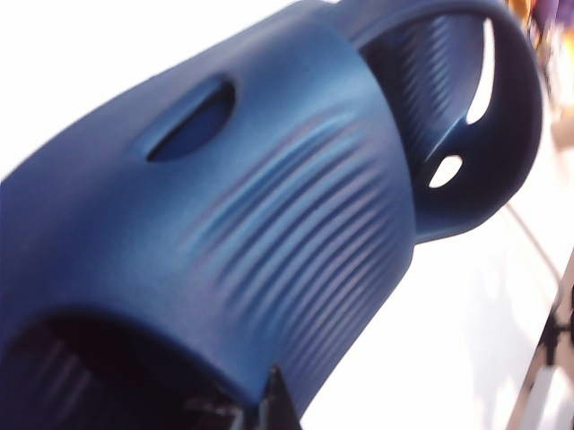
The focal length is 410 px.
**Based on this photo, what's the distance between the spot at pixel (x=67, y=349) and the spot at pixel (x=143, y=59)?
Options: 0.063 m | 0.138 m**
0.138 m

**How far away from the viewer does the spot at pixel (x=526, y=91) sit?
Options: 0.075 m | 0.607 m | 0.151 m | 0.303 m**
0.151 m

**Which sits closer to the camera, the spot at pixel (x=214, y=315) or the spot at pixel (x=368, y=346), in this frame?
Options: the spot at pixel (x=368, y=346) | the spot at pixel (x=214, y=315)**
the spot at pixel (x=214, y=315)

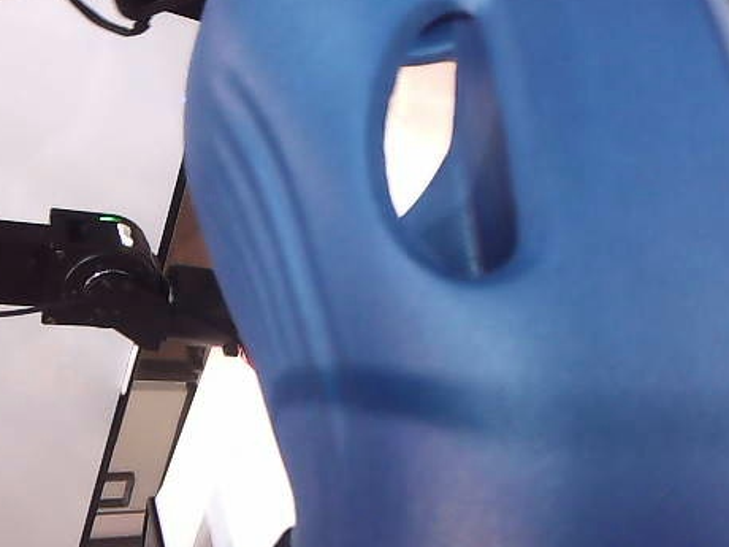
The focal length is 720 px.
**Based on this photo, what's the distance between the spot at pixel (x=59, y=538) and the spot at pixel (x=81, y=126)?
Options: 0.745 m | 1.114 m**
0.745 m

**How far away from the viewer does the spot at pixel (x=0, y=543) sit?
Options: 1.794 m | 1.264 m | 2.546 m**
1.264 m

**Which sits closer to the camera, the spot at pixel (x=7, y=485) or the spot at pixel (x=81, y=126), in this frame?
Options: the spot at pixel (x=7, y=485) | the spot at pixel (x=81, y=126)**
the spot at pixel (x=81, y=126)

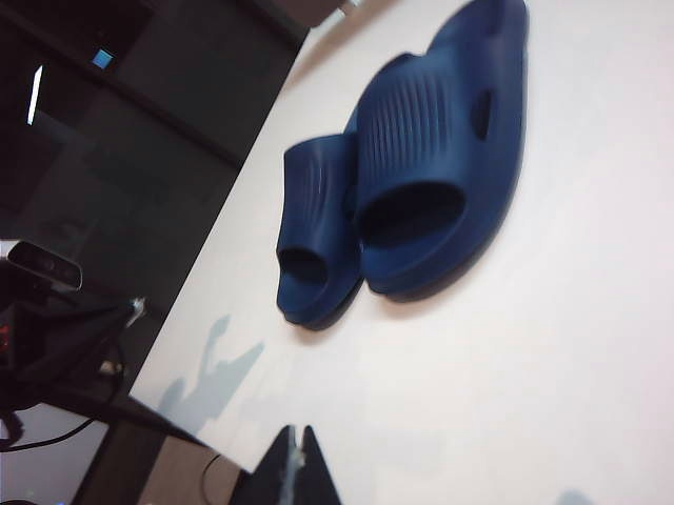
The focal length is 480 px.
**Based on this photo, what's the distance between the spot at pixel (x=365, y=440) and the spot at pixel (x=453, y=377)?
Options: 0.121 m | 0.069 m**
0.069 m

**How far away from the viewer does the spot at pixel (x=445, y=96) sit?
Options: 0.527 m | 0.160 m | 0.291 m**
0.291 m

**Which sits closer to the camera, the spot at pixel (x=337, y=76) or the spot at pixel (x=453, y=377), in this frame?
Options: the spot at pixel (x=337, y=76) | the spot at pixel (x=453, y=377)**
the spot at pixel (x=453, y=377)

